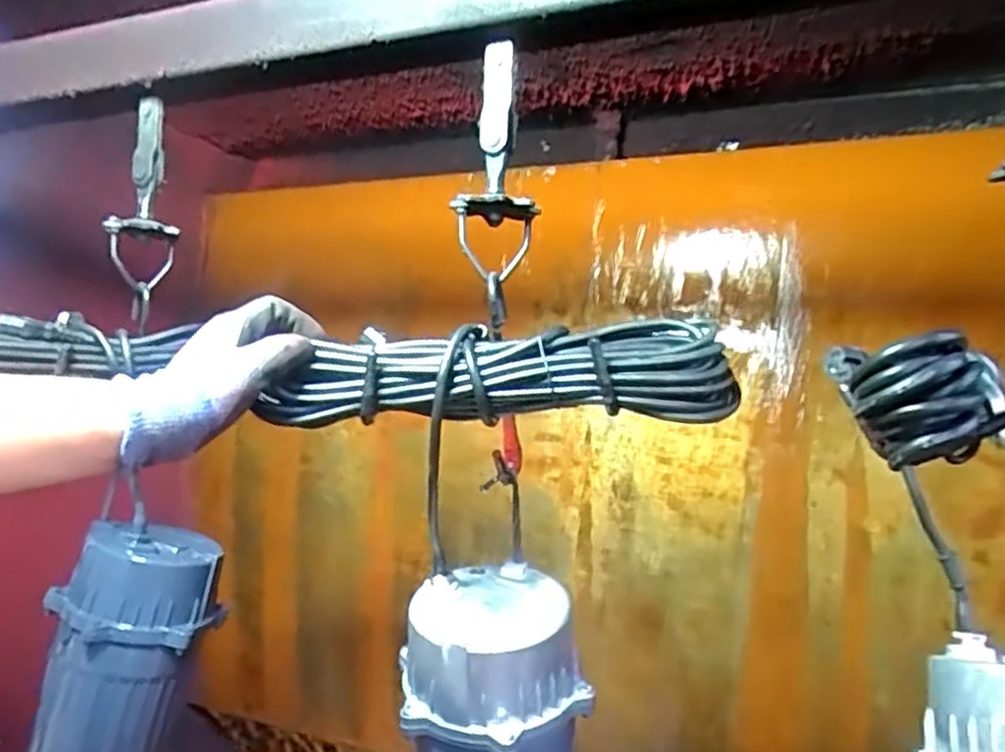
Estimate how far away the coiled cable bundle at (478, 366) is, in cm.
55.1
